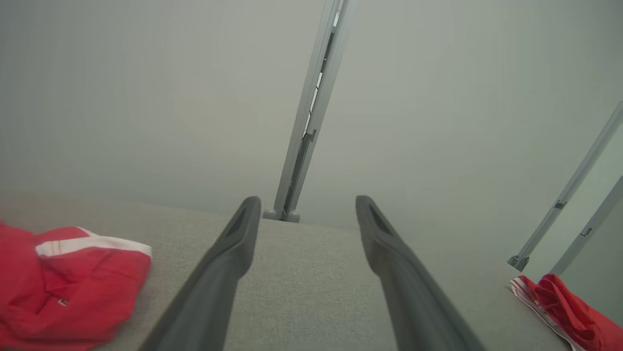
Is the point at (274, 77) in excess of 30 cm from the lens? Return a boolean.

True

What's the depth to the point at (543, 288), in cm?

37.8 cm

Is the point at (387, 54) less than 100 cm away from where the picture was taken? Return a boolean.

True

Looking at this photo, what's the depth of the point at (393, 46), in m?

0.605 m

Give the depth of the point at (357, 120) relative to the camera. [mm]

672 mm

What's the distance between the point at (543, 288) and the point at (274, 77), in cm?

67.5 cm

